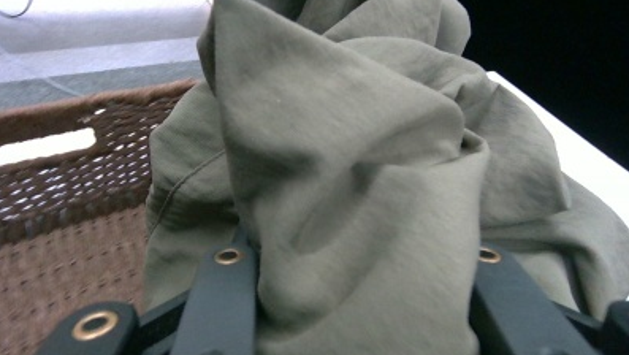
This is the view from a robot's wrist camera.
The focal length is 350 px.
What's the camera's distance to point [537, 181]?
about 9.8 centimeters

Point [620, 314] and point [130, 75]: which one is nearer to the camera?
point [620, 314]

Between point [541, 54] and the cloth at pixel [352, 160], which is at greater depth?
point [541, 54]

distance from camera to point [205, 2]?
about 213.7 centimeters

